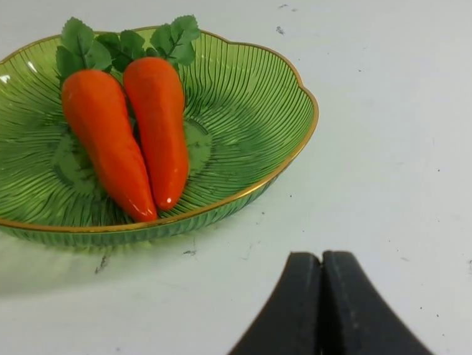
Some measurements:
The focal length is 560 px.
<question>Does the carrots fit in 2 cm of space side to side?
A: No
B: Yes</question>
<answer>A</answer>
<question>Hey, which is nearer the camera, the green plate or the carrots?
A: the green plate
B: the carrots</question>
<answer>B</answer>
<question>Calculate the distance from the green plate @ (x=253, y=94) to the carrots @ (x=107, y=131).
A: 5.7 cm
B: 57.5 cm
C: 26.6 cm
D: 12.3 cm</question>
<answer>D</answer>
